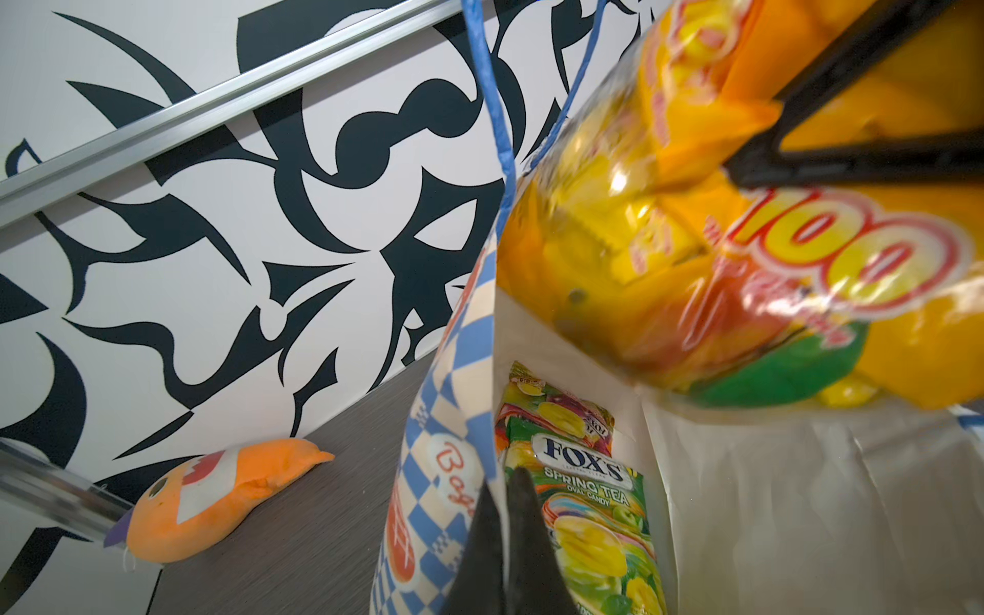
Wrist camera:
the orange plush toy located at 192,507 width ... 9.7 cm
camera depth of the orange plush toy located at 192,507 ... 39.6 cm
